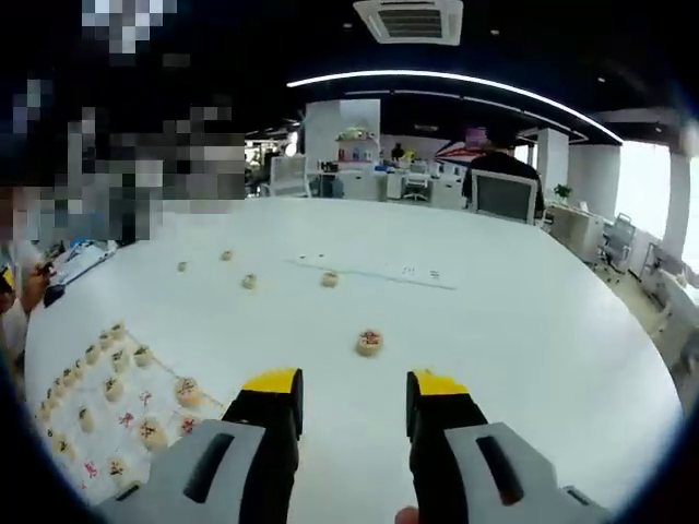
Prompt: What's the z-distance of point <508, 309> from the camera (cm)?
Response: approx. 26.2 centimetres

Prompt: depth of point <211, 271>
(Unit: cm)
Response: approx. 35.3 centimetres

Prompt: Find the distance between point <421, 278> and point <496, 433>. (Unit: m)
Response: approx. 0.299 metres

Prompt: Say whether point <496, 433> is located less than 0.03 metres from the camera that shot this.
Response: no

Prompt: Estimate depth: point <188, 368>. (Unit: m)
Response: approx. 0.167 metres

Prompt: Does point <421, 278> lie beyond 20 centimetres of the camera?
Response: yes

